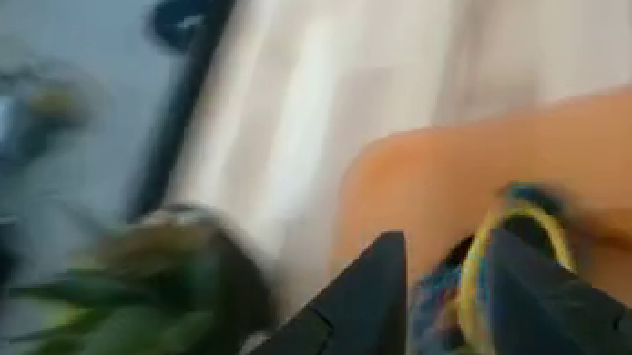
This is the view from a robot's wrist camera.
Is pixel (328, 208) in excess of 20 centimetres from the lens? Return a boolean.
True
Camera-to-pixel (224, 139) range? Roughly is fine. Reply in plain English.
The image puts pixel (224, 139) at a depth of 42 centimetres.
Give the depth of pixel (572, 71) relative to the camera. Roughly is fine. Reply in plain English.
From where the picture was taken, pixel (572, 71) is about 26 centimetres away.
Find out if pixel (93, 68) is farther than 500 centimetres from the camera
Return a boolean.
False
Does the gap between the lens and pixel (4, 181) exceed 140 centimetres? Return a boolean.
True
What's the camera depth reading for pixel (263, 30)? Roughly is fine. Reply in plain English.
Pixel (263, 30) sits 45 centimetres from the camera.
Give me the range from the camera to pixel (479, 91). Roughly is fine. Reply in plain English.
From the viewpoint of this photo, pixel (479, 91) is 29 centimetres away.
